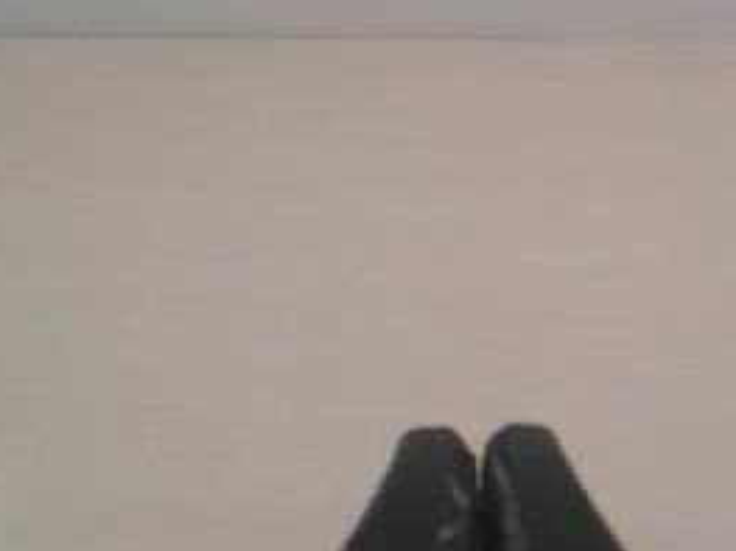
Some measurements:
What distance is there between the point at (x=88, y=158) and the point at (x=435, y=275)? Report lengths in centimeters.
17.8cm
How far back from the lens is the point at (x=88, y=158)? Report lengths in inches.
23.8in
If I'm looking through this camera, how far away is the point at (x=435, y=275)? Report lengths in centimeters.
51.4cm
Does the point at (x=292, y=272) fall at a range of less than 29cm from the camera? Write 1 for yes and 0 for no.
0
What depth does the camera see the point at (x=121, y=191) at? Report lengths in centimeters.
58.0cm
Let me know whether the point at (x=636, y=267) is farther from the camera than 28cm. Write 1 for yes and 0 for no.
1
